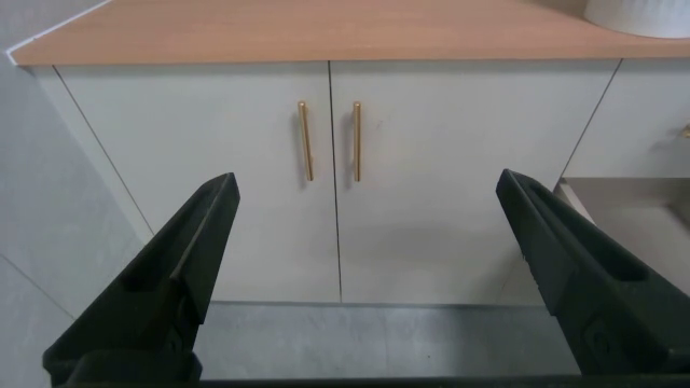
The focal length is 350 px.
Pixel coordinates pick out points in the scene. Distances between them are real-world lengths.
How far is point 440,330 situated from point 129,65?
993 mm

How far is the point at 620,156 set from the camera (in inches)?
24.63

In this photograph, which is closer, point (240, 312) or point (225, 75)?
point (225, 75)

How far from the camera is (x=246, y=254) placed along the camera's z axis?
0.838 m

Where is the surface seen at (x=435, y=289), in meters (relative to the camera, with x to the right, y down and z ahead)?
(0.241, 0.242, 0.940)

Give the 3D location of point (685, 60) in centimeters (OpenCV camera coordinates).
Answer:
(48.9, -19.8, 49.7)

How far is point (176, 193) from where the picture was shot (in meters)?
0.695

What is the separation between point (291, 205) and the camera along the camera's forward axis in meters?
0.719

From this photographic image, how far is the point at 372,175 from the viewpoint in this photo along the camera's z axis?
2.163ft

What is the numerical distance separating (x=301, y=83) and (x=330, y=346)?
776 mm

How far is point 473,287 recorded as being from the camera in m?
0.931

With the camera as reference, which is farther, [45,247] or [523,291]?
[523,291]

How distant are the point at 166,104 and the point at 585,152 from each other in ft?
2.355

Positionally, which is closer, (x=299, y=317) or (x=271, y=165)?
(x=271, y=165)

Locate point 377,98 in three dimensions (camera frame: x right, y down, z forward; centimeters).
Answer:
(5.1, -15.6, 54.6)

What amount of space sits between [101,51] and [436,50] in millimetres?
478

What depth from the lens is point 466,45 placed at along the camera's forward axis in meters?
0.498

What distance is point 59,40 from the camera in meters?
0.532

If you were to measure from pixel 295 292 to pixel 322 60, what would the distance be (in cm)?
65.3

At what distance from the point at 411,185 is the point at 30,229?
2.069 feet

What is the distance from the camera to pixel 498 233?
77.0cm
